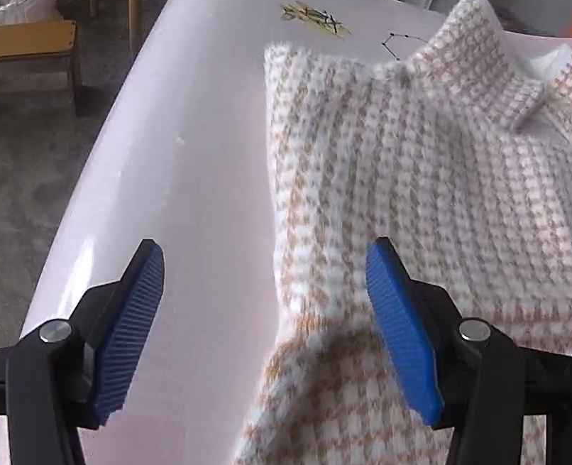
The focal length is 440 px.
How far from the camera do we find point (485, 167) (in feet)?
0.903

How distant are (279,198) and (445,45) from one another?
21.2 cm

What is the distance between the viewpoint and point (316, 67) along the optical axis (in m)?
0.265

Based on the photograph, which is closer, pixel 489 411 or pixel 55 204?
pixel 489 411

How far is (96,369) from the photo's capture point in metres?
0.073

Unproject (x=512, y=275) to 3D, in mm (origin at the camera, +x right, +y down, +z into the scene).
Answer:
(126, 29, 223)

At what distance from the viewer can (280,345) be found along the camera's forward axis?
18.1 cm

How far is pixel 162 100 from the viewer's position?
0.891 ft

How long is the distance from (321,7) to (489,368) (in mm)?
398

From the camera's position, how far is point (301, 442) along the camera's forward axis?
6.58 inches

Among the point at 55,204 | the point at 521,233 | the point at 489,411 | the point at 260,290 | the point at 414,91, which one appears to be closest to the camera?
the point at 489,411

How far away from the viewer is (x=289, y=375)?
0.172 metres

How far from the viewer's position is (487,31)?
13.10 inches

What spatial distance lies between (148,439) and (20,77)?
91.2cm

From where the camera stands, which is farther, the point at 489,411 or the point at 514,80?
the point at 514,80

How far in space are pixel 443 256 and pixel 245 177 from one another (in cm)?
11.9

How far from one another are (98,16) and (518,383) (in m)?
1.326

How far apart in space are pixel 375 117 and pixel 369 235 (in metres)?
0.090

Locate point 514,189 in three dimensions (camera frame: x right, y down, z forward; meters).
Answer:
(0.157, -0.023, 0.270)

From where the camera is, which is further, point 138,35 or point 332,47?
point 138,35

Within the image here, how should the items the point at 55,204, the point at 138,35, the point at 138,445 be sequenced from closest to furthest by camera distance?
the point at 138,445, the point at 55,204, the point at 138,35

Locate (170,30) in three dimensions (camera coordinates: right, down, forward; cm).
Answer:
(-9.7, -16.7, 32.8)

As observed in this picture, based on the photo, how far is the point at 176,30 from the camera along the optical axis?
0.324m
